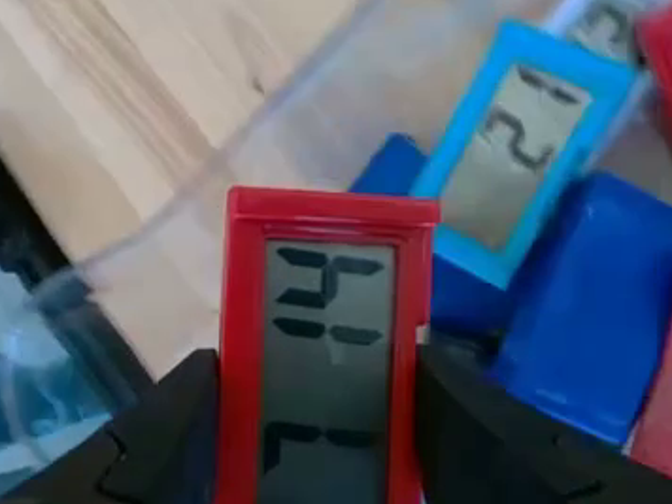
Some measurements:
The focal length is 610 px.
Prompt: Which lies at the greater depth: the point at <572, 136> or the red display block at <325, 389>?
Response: point at <572, 136>

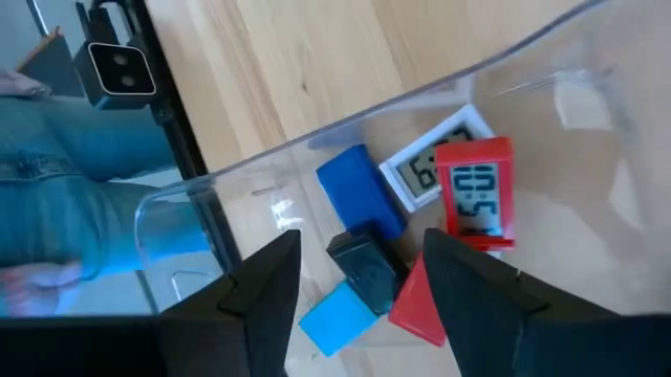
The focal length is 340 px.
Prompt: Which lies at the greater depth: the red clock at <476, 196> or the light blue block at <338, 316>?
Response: light blue block

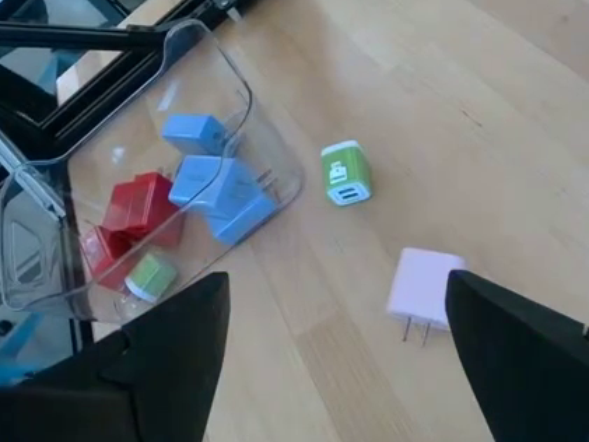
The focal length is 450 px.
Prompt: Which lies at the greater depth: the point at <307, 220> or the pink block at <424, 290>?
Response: point at <307, 220>

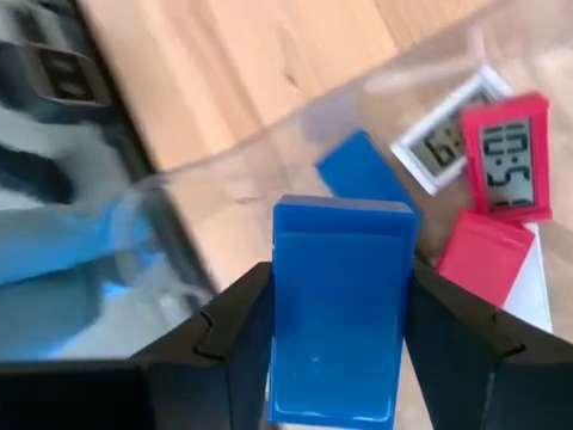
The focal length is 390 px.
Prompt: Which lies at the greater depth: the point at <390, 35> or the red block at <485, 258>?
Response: point at <390, 35>

